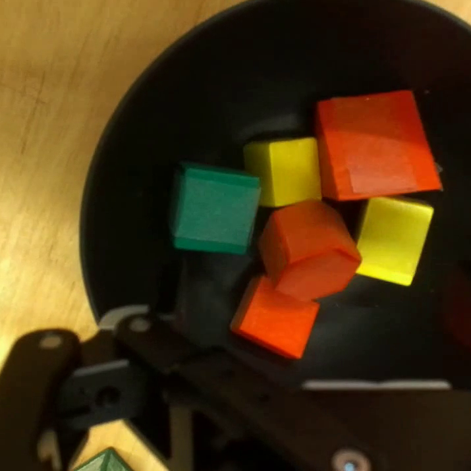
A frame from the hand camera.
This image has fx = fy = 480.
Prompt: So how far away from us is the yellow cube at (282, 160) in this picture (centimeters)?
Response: approximately 19.9 centimeters

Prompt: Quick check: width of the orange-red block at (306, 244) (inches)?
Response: approximately 1.5 inches

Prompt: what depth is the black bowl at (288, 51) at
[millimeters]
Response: approximately 182 millimeters

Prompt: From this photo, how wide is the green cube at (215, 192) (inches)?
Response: approximately 1.3 inches

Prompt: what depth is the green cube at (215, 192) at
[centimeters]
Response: approximately 19.3 centimeters

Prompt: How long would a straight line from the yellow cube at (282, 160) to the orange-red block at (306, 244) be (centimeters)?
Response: approximately 3.6 centimeters

